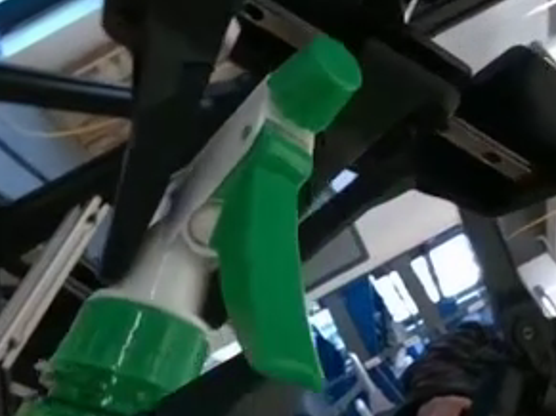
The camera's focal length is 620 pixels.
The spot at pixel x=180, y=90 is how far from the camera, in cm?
16.3 cm.
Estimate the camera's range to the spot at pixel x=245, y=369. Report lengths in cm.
8.9 cm.
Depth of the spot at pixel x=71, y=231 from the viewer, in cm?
55.5 cm.
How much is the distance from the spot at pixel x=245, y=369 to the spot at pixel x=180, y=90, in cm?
9.3 cm.
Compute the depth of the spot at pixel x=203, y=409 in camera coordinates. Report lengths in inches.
3.0 in.
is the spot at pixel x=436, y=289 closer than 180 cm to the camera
Nope.
